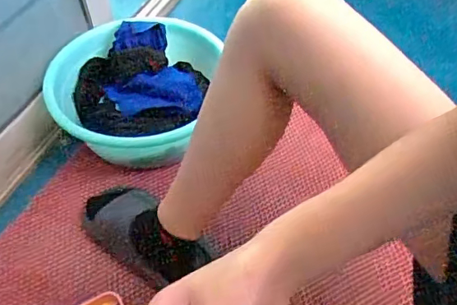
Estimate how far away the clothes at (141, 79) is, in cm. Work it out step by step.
Edge pixels: (76, 81), (209, 81)
True size ≈ 24.6 cm
Size in pixels = 209 - 76 = 133 px
Focal length ≈ 480 px
Depth = focal length * true size / size in pixels = 480 * 24.6 / 133 = 88.8 cm
